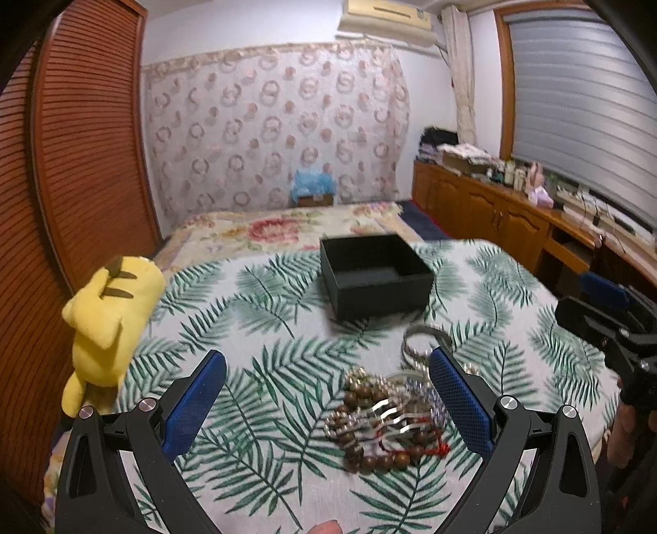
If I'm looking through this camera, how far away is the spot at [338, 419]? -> As far as I can tell, the spot at [338, 419] is 19.7 cm from the camera.
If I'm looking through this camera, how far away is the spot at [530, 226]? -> As far as I can tell, the spot at [530, 226] is 105.4 cm from the camera.
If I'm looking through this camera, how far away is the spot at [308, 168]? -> As far as I can tell, the spot at [308, 168] is 204.3 cm from the camera.
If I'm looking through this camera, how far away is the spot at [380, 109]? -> As far as I can tell, the spot at [380, 109] is 180.6 cm from the camera.
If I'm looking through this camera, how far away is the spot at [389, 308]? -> As far as I can tell, the spot at [389, 308] is 31.2 cm from the camera.
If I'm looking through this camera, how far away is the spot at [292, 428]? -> As far as I can tell, the spot at [292, 428] is 19.7 cm from the camera.
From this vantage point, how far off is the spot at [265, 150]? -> Measured from the camera, the spot at [265, 150] is 186.8 cm away.
